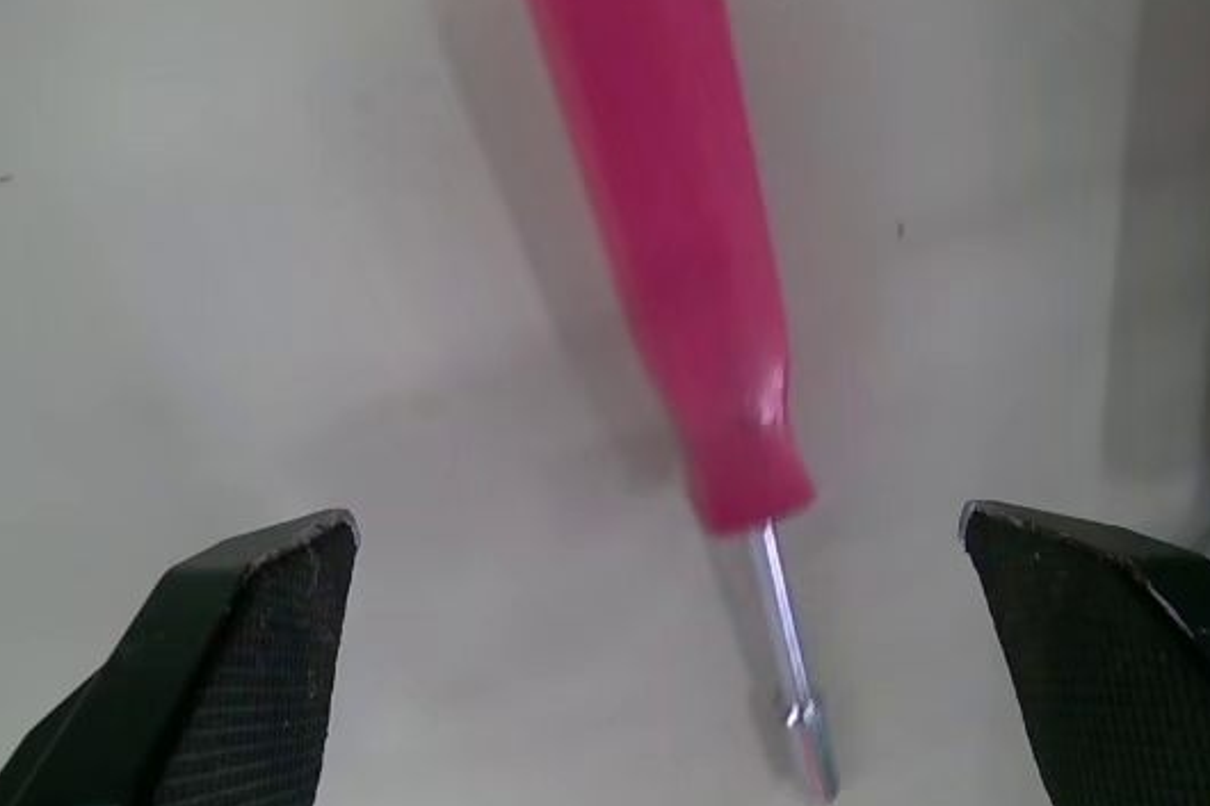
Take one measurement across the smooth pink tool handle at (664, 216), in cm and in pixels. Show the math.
Actual span ~ 2.0 cm
Endpoints: (601, 229), (761, 198)
Span in pixels = sqrt((761 - 601)**2 + (229 - 198)**2) = 163 px
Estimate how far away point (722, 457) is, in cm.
12.9
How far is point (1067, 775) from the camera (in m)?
0.082
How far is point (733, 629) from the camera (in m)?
0.157
